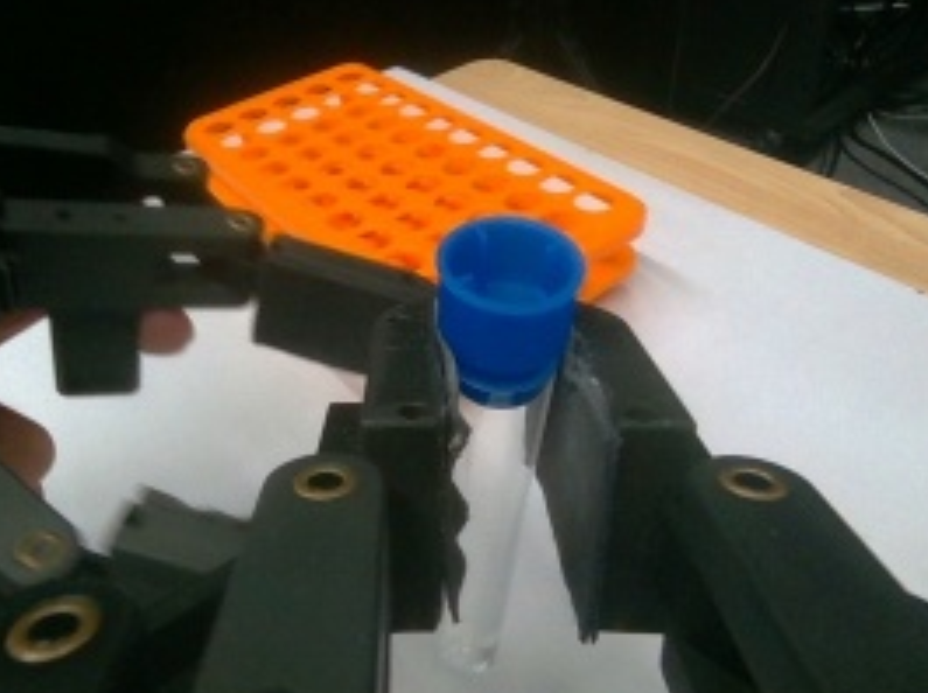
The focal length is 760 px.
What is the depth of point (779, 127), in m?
1.497
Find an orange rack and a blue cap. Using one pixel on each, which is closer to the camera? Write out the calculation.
Orange rack: at (362, 162), depth ≈ 38.2 cm
Blue cap: at (509, 264), depth ≈ 8.6 cm
Depths: 8.6 < 38.2
Answer: blue cap
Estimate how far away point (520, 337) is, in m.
0.081
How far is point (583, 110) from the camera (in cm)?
55.3
